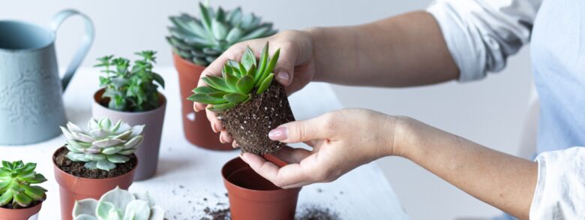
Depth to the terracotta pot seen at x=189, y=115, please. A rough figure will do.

I'd say 1.4 m.

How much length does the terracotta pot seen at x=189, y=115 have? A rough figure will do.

Roughly 0.1 m at its longest.

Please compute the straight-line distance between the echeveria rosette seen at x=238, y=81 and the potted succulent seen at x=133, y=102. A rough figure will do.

Estimated: 0.2 m.

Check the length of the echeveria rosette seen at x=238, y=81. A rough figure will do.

0.1 m.

